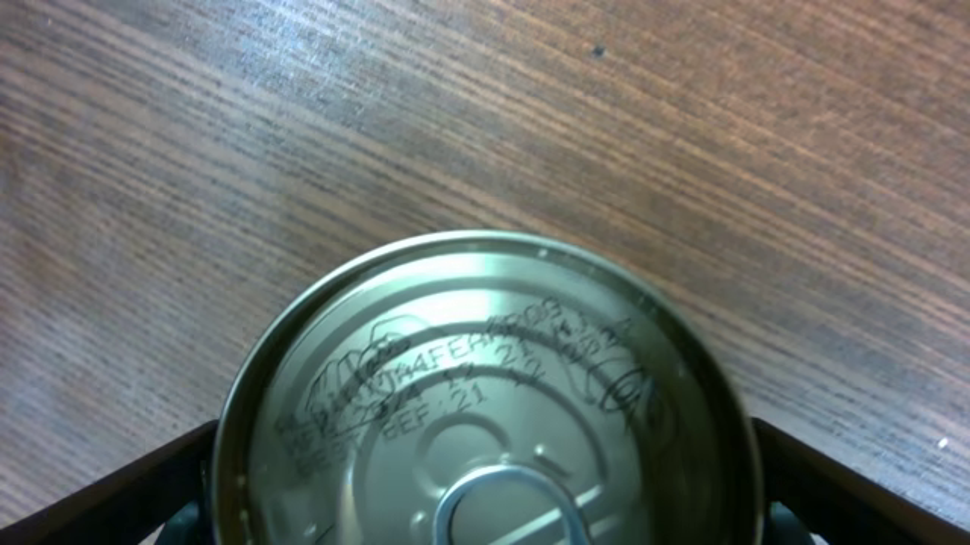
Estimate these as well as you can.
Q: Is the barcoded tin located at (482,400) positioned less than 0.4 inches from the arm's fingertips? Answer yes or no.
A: no
